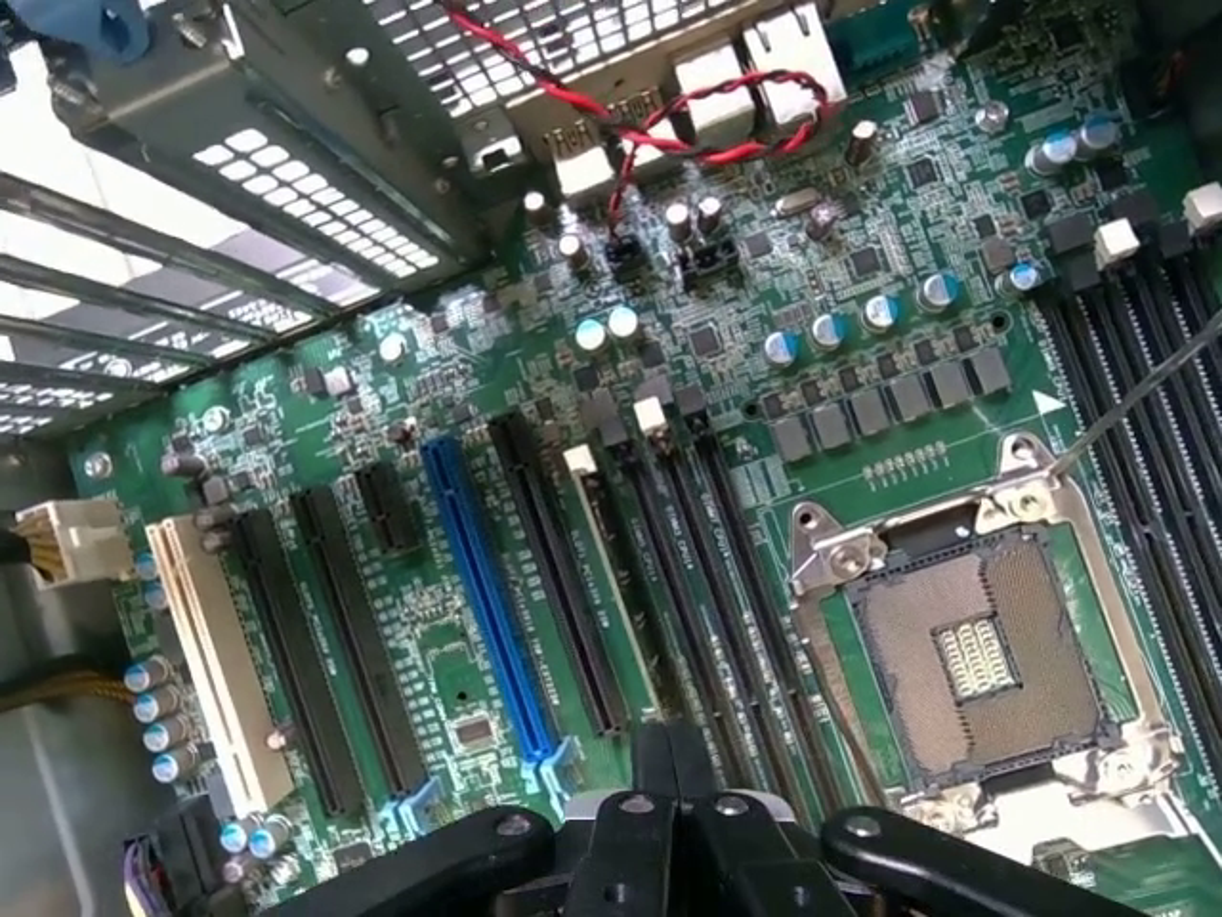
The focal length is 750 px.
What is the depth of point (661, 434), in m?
0.192
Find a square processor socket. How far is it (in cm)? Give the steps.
Pixel: (974, 650)
Endpoints: (945, 553), (1015, 769)
Apparent span = √((1015 - 945)² + (769 - 553)²) = 227 px
Physical span ≈ 5.7 cm
Depth = focal length · physical span / apparent span = 750 · 5.7 / 227 = 18.8 cm
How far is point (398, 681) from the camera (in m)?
0.215
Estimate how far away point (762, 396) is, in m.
0.201
